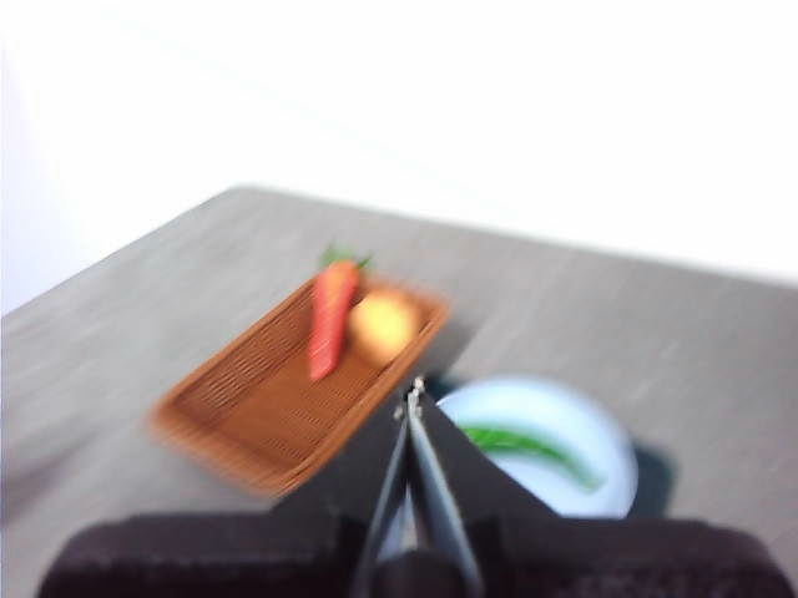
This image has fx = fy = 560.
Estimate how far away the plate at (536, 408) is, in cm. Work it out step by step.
Real size: about 17.3 cm
Edges: (480, 381), (631, 502)
Size in the image = sqrt((631 - 480)^2 + (502 - 381)^2) = 193 px
Depth = focal length * real size / size in the image = 560 * 17.3 / 193 = 50.2 cm
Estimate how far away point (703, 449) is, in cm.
51.2
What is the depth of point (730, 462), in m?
0.499
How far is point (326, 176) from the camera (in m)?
0.971
